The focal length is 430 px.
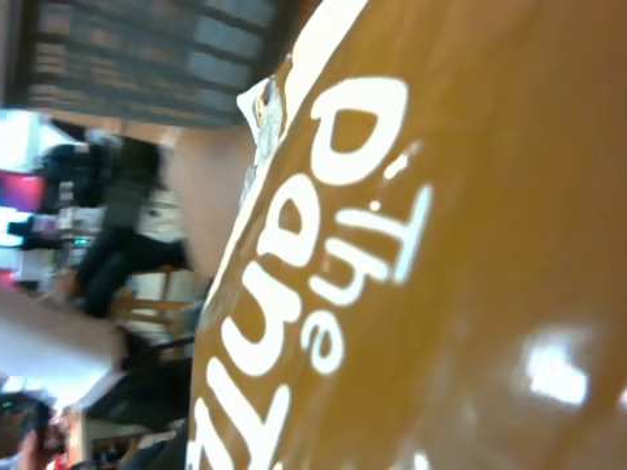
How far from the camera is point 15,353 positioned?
31.8 cm

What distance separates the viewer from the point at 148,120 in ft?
1.726

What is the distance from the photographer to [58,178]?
263.0 cm

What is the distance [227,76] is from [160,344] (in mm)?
317

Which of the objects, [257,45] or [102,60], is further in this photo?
[257,45]

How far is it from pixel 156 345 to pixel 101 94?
0.290m

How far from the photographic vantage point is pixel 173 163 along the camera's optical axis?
85.5 centimetres

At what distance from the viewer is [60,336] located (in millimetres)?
339

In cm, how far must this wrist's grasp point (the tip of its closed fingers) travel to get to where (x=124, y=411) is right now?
35.9

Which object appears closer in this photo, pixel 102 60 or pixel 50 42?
pixel 50 42

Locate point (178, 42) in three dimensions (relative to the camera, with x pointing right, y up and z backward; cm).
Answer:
(-14.7, 20.8, -44.9)

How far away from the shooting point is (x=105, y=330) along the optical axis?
37.5 centimetres

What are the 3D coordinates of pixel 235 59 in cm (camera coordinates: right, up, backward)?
(-9.1, 20.5, -48.8)

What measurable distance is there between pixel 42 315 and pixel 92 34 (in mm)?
278

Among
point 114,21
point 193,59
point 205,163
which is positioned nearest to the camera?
point 114,21

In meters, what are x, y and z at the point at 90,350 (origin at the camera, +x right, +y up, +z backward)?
(-0.192, -0.100, -0.355)

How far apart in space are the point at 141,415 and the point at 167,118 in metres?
0.351

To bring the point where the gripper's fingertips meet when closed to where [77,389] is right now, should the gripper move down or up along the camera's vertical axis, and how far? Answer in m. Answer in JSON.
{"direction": "down", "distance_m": 0.099}

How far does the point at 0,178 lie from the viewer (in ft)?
8.929

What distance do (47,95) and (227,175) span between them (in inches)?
9.65

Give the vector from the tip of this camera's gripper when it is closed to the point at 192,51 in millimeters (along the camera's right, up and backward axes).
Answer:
(-130, 238, -368)

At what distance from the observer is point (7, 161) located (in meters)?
2.777

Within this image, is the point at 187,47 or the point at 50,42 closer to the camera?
the point at 50,42

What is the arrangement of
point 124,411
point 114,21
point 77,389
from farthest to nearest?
point 114,21, point 124,411, point 77,389

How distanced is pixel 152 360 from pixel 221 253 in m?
0.221

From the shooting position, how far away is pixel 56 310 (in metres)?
0.345
